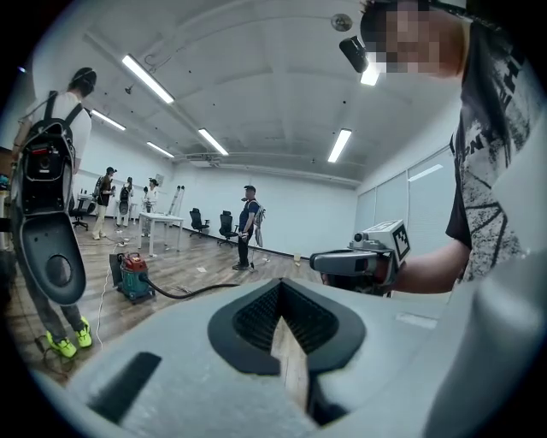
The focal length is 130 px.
depth of the surface at (180, 180): 5.1 m
range offset the surface at (218, 220) behind the surface at (198, 267): 2.6 m
estimated depth of the surface at (324, 190): 4.2 m
the surface at (289, 193) depth value: 4.4 m
the surface at (263, 240) z-depth: 4.4 m
the surface at (335, 242) z-depth: 4.0 m
